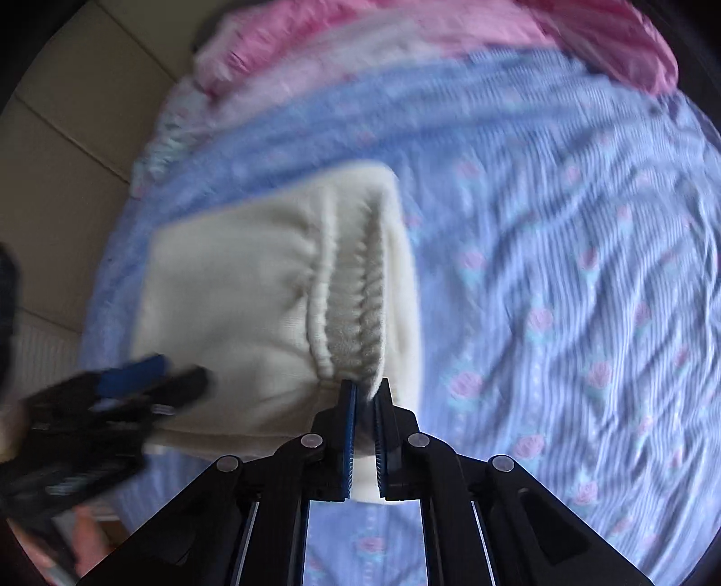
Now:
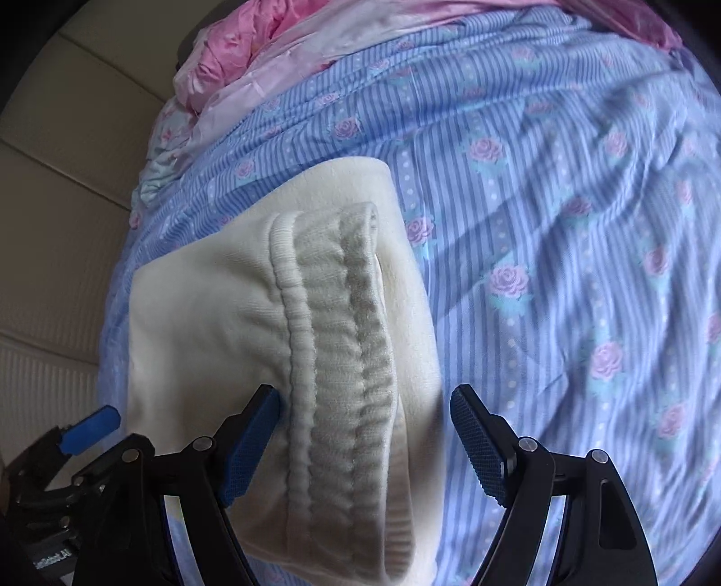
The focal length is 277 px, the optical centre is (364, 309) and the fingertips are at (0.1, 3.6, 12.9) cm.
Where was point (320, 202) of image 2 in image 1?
[345, 191]
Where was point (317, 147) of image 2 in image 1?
[337, 148]
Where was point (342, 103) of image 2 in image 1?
[361, 117]
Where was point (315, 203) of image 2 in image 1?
[342, 192]
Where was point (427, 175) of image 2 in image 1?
[420, 182]
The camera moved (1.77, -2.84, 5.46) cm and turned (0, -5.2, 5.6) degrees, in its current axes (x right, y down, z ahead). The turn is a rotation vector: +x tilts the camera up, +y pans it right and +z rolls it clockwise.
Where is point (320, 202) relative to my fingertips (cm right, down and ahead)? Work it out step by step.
In image 1: (345, 191)
Lens distortion: small
Without the rotation = (345, 191) rotated by (0, 5.2, -5.6) degrees = (359, 193)
Parallax in x = 359 - 320 = 39 px
Pixels from centre = 359 - 364 = -5 px
Depth = (focal length * move right - pixels from centre * move ahead) / parallax = (277 * 1.77 - (-5) * 5.46) / 39 = (490.29 - (-27.3)) / 39 = 517.59 / 39 = 13.3 cm
Right of the camera: about -2.3 cm
Down from the camera: about -5.5 cm
From the fingertips = (right, down, depth) - fingertips = (-2.3, -5.5, 13.3) - (0.1, 3.6, 12.9) = (-2.4, -9.1, 0.4) cm
Is that point where the fingertips would close? no
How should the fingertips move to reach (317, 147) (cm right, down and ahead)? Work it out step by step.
In image 1: (337, 148)
Lens distortion: significant, but it mostly cancels in the depth
Without the rotation = (337, 148) rotated by (0, 5.2, -5.6) degrees = (347, 151)
Parallax in x = 347 - 317 = 30 px
Pixels from centre = 347 - 364 = -17 px
Depth = (focal length * move right - pixels from centre * move ahead) / parallax = (277 * 1.77 - (-17) * 5.46) / 30 = (490.29 - (-92.82)) / 30 = 583.11 / 30 = 19.4 cm
Right of the camera: about -3.8 cm
Down from the camera: about -13.1 cm
From the fingertips = (right, down, depth) - fingertips = (-3.8, -13.1, 19.4) - (0.1, 3.6, 12.9) = (-3.9, -16.7, 6.5) cm
Is that point where the fingertips would close? no
